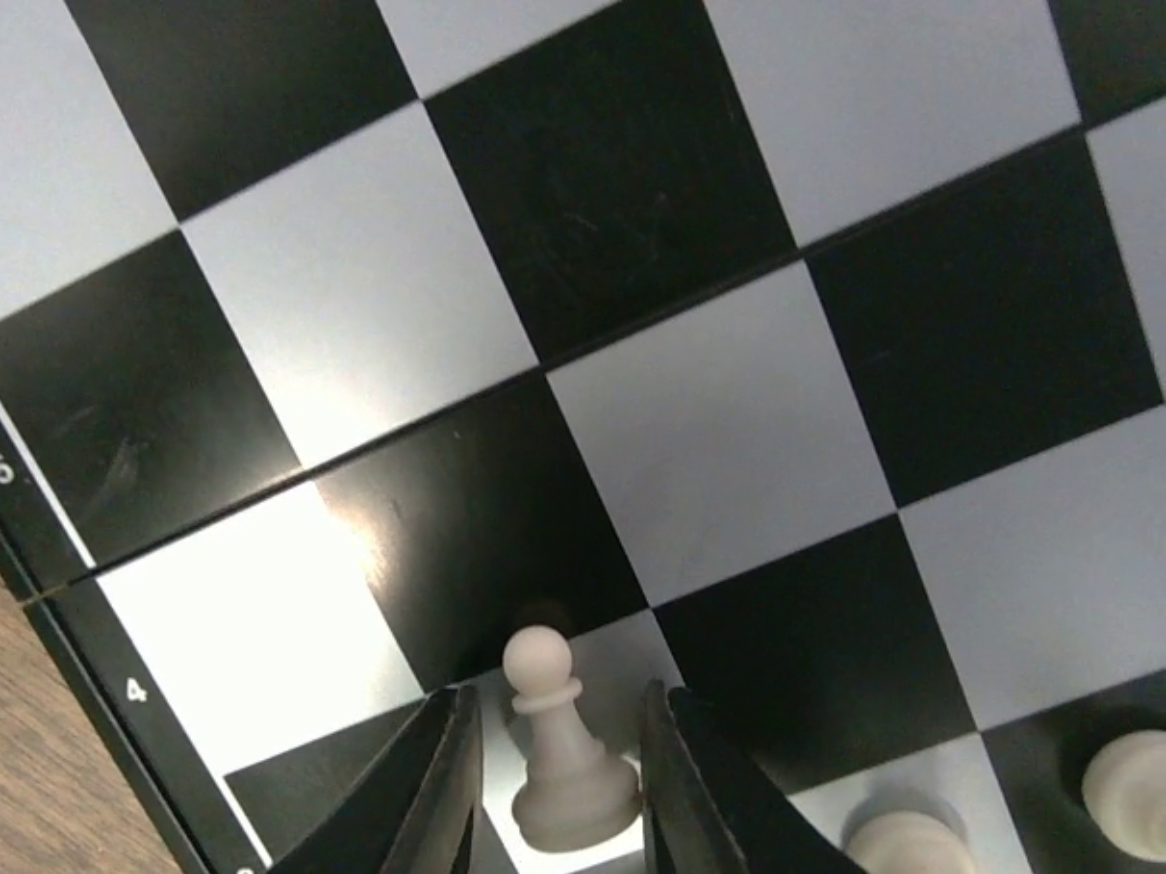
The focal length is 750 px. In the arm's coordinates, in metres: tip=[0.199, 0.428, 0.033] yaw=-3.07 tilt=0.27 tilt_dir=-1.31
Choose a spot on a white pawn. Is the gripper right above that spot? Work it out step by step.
White pawn: pixel (578, 799)
Going straight down, the gripper lands at: (559, 733)
Error right in the image: about 0.003 m
Error up in the image: about -0.003 m
Image right, in the arm's axes = (cos(yaw), sin(yaw)) = (cos(-3.07), sin(-3.07)) = (-0.997, -0.072)
Image up, in the arm's axes = (-sin(yaw), cos(yaw)) = (0.072, -0.997)
Move = error right * image right + error up * image up = 0.003 * (-0.997, -0.072) + (-0.003) * (0.072, -0.997) = (-0.003, 0.003) m
Target = tip + move = (0.199, 0.428) + (-0.003, 0.003) = (0.196, 0.431) m
Distance to move = sqrt((-0.003)^2 + 0.003^2) = 0.004 m
Lined up (within 0.02 m)? 0.004 < 0.02, so yes
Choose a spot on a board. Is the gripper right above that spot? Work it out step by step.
Board: pixel (714, 337)
Going straight down, the gripper lands at: (559, 733)
Error right in the image: about 0.018 m
Error up in the image: about 0.049 m
Image right, in the arm's axes = (cos(yaw), sin(yaw)) = (cos(-3.07), sin(-3.07)) = (-0.997, -0.072)
Image up, in the arm's axes = (-sin(yaw), cos(yaw)) = (0.072, -0.997)
Move = error right * image right + error up * image up = 0.018 * (-0.997, -0.072) + 0.049 * (0.072, -0.997) = (-0.014, -0.050) m
Target = tip + move = (0.199, 0.428) + (-0.014, -0.050) = (0.185, 0.378) m
Distance to move = sqrt((-0.014)^2 + (-0.050)^2) = 0.052 m
Lined up (within 0.02 m)? 0.052 >= 0.02, so no
